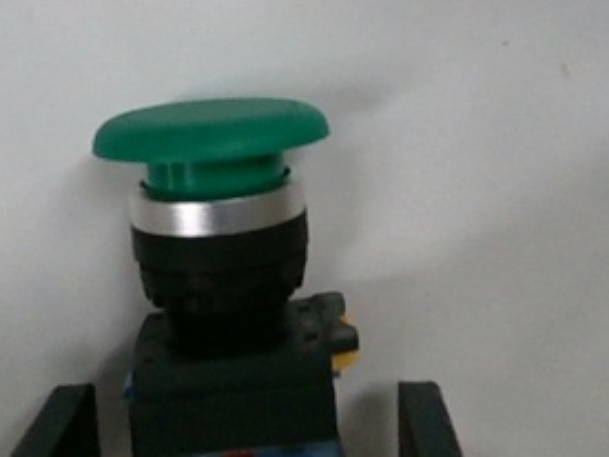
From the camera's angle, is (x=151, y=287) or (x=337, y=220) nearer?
(x=151, y=287)

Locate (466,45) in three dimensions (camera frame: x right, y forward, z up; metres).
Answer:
(0.030, 0.158, 0.034)

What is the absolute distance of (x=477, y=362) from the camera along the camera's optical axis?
170 millimetres

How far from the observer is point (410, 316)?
16.7 centimetres

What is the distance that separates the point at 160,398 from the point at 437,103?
7.3cm

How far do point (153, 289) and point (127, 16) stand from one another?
5.2cm

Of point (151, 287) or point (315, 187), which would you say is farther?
point (315, 187)

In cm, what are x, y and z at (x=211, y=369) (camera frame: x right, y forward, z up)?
(-1.4, 13.1, -2.1)

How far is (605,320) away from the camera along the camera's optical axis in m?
0.17

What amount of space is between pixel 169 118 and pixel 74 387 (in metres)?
0.06

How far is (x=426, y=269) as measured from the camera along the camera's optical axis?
0.544ft

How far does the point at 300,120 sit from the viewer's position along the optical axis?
12.8 centimetres

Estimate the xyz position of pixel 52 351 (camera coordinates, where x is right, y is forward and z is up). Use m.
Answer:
(-0.047, 0.163, -0.022)

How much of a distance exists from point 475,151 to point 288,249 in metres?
0.05

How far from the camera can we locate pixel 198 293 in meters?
0.13

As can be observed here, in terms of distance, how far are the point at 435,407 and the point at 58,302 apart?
0.07m

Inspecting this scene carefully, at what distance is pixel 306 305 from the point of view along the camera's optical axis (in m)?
0.15

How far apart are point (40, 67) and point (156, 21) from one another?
0.074 feet

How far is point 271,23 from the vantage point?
155mm

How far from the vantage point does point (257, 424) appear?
0.436ft

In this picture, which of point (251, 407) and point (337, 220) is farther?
point (337, 220)
